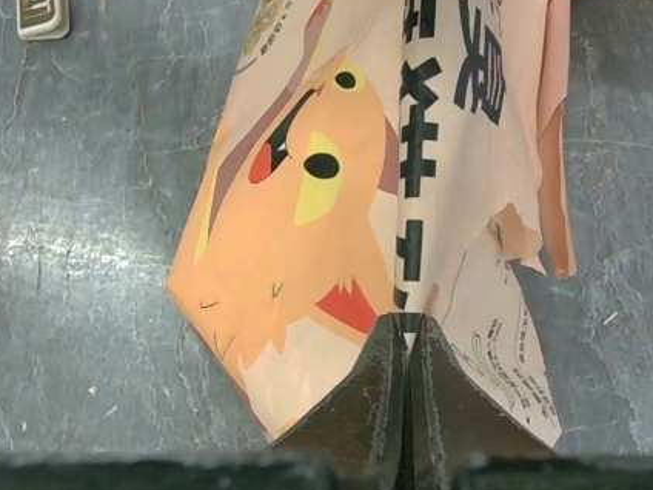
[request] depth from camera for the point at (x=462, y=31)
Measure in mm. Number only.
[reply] 148
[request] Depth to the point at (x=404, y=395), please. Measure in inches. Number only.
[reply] 3.9
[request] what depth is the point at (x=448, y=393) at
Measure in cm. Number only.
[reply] 9.6
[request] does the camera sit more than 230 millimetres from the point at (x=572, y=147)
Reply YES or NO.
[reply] YES
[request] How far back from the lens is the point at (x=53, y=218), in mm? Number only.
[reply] 290
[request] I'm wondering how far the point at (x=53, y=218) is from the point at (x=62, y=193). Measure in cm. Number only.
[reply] 1.1
